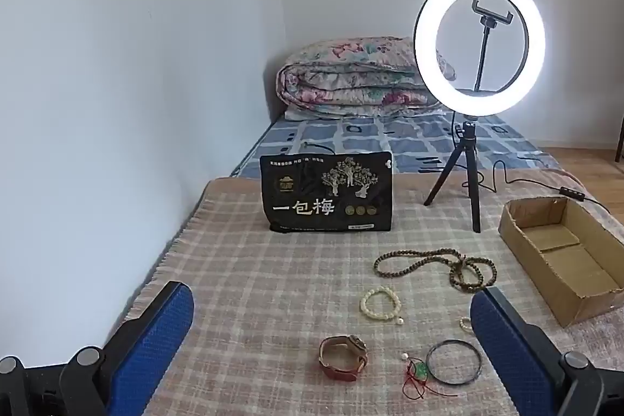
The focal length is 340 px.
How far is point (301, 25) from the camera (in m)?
1.63
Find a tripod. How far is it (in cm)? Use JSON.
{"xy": [489, 19], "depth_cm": 45.0}
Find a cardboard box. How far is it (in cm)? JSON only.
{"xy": [585, 274], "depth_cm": 42.7}
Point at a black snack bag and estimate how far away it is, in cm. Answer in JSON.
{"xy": [307, 193], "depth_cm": 60.8}
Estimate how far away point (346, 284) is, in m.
0.49
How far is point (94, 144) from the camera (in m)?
0.40
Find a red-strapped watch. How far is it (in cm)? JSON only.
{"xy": [353, 345], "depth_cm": 37.8}
